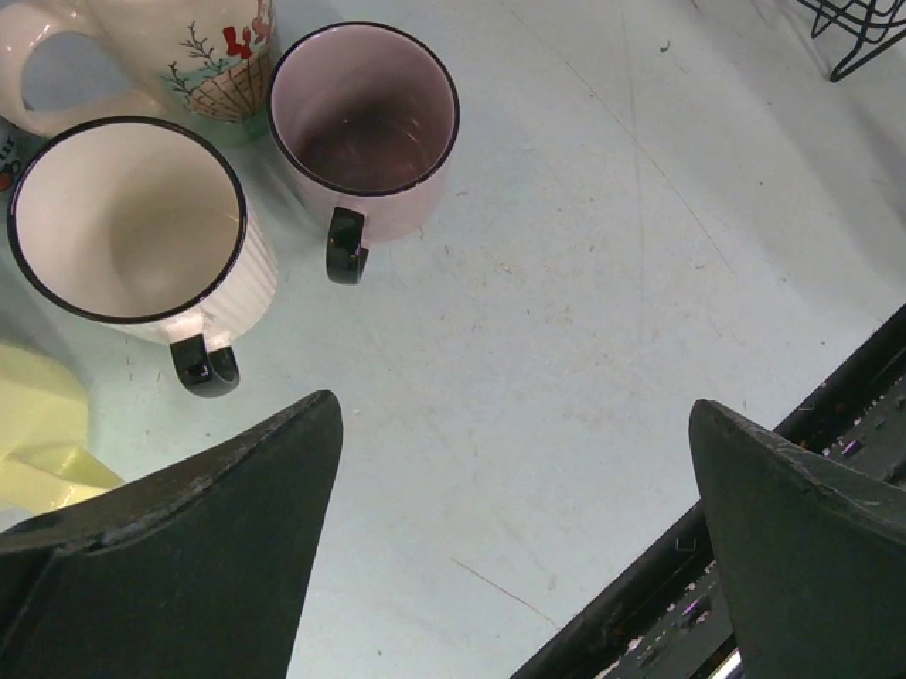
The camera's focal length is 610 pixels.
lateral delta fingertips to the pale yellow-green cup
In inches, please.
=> 7.3 to the left
